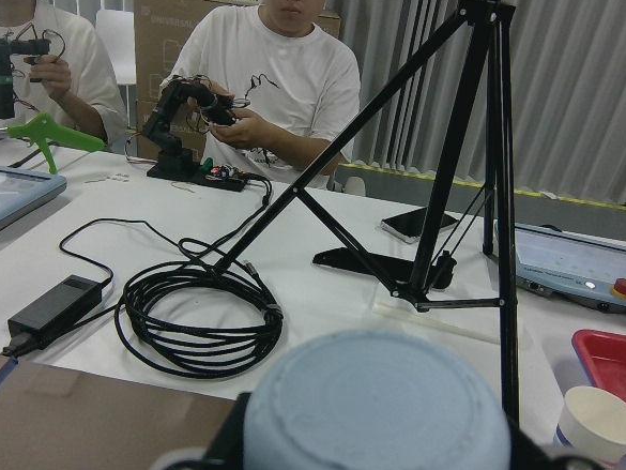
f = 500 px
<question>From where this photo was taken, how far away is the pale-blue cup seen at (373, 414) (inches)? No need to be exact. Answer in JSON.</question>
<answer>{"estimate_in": 4}</answer>
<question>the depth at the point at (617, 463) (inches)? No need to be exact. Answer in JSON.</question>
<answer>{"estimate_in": 19}</answer>
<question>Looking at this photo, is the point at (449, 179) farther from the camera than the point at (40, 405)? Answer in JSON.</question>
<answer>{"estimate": true}</answer>
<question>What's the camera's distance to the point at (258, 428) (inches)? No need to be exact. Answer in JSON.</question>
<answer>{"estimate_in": 4}</answer>
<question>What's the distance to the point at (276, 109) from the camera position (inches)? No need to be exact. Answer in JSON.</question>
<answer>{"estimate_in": 54}</answer>
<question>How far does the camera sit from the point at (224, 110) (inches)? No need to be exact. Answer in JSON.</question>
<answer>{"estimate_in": 47}</answer>
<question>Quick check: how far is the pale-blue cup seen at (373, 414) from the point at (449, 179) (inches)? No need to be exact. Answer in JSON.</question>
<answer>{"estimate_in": 21}</answer>
